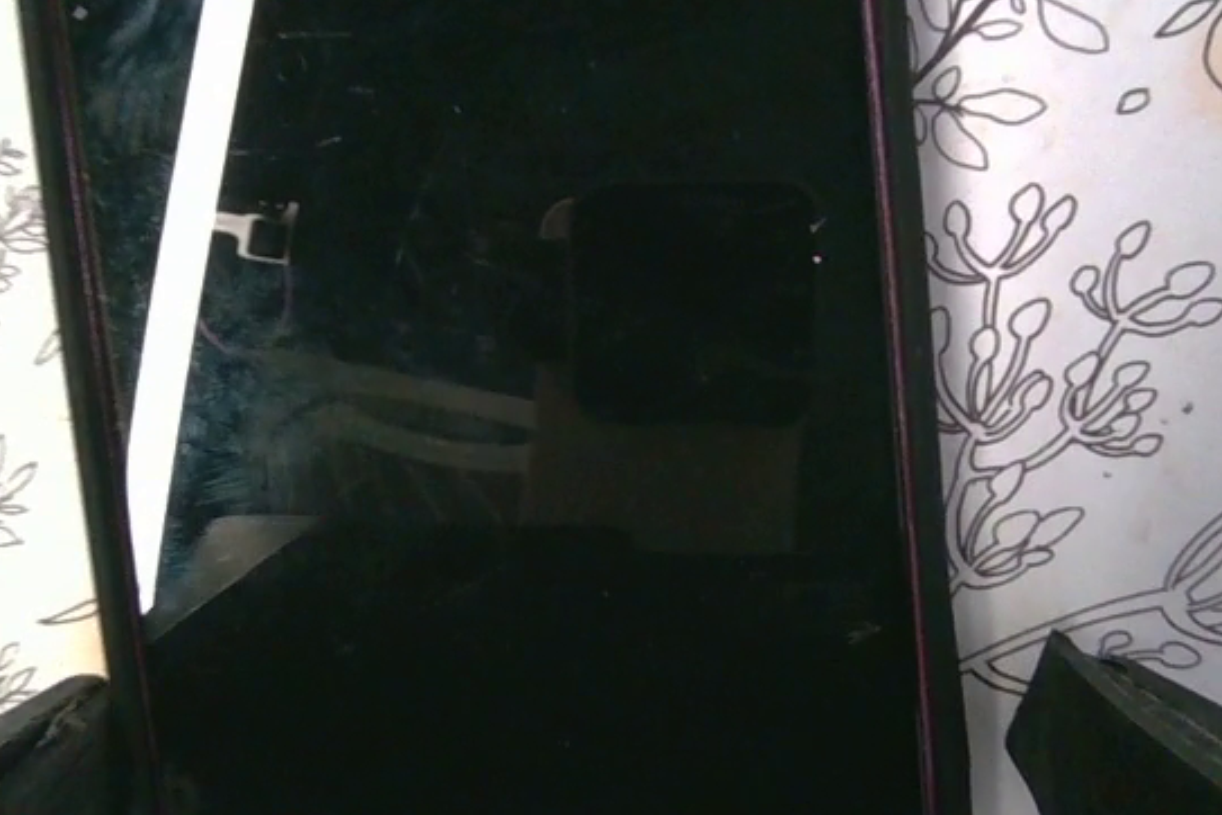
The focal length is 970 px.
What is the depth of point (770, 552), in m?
0.094
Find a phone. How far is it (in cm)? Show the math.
Location: (534, 467)
Opposite edges: (137, 372), (916, 368)
Size in pixels = √((916 − 137)² + (372 − 368)²) = 779 px
Actual size ≈ 7.5 cm
Distance from the camera = focal length × actual size ÷ size in pixels = 970 × 7.5 ÷ 779 = 9.3 cm
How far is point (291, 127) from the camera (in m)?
0.090
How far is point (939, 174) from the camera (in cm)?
9.2
